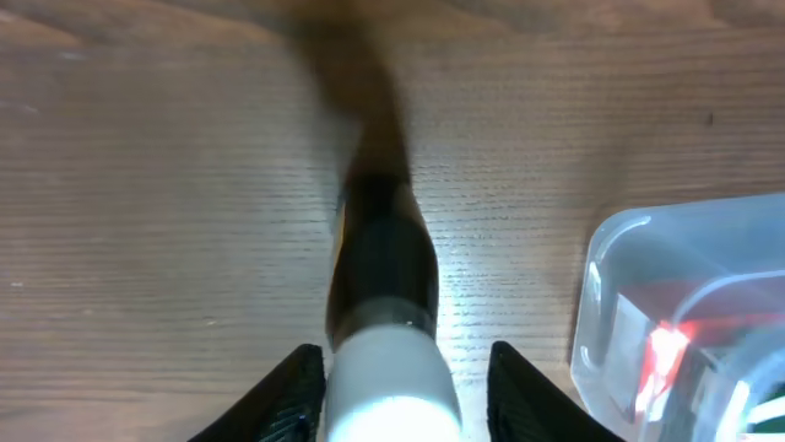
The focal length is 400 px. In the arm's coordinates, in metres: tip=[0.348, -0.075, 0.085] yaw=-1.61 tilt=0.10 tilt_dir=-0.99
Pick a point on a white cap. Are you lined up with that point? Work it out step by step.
White cap: pixel (390, 404)
Where the gripper would land: (376, 216)
Error right in the picture ≈ -0.001 m
Error up in the picture ≈ 0.009 m, after correcting for the viewing angle (in raw pixels, the point is below the landing spot)
Picture right, in the arm's axes = (cos(yaw), sin(yaw)) = (cos(-1.61), sin(-1.61)) = (-0.039, -0.999)
Picture up, in the arm's axes = (-sin(yaw), cos(yaw)) = (0.999, -0.039)
Move = error right × picture right + error up × picture up = -0.001 × (-0.039, -0.999) + 0.009 × (0.999, -0.039) = (0.009, 0.001) m
Goal = tip + move = (0.348, -0.075) + (0.009, 0.001) = (0.357, -0.074) m
Length of the move = √(0.009² + 0.001²) = 0.009 m
Lined up (within 0.02 m)? 0.009 < 0.02, so yes
